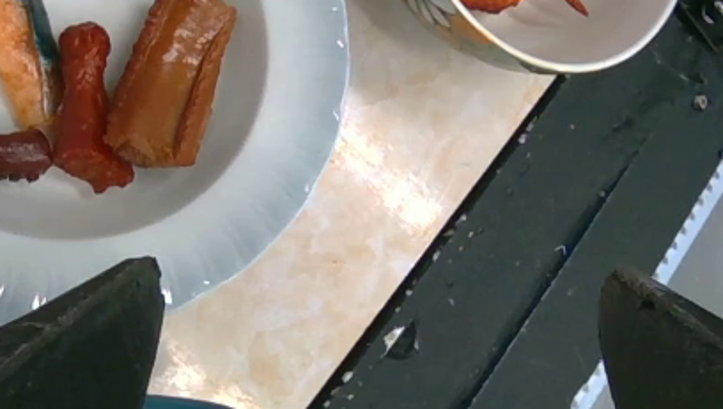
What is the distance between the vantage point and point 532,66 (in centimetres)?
30.7

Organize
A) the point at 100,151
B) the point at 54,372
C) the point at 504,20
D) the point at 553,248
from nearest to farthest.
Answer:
the point at 54,372 → the point at 100,151 → the point at 504,20 → the point at 553,248

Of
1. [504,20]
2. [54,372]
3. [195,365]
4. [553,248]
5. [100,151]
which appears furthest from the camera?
[553,248]

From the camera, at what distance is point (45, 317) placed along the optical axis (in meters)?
0.11

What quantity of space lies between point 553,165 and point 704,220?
0.368 feet

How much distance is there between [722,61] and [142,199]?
1.138 feet

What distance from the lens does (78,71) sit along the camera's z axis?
0.28 metres

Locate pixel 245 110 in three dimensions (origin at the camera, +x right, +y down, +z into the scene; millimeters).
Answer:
(-45, -37, 301)

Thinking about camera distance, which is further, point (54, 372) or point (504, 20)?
point (504, 20)

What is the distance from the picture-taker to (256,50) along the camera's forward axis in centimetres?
30.3

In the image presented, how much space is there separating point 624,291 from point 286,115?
189 mm

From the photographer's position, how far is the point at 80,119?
27.6 centimetres

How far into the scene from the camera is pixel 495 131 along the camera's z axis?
388mm

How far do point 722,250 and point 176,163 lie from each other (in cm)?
33.3

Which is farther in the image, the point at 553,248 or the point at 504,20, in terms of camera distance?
the point at 553,248

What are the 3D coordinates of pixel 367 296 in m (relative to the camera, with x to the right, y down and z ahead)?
(0.003, 0.043, 0.358)

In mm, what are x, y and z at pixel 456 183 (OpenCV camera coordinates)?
(47, -11, 378)

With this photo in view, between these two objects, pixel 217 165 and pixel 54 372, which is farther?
pixel 217 165

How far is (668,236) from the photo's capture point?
1.412 feet

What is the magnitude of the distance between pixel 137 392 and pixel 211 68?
181 mm

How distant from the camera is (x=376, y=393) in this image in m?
0.36

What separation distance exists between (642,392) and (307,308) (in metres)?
0.23

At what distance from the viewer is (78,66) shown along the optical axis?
28.0 cm
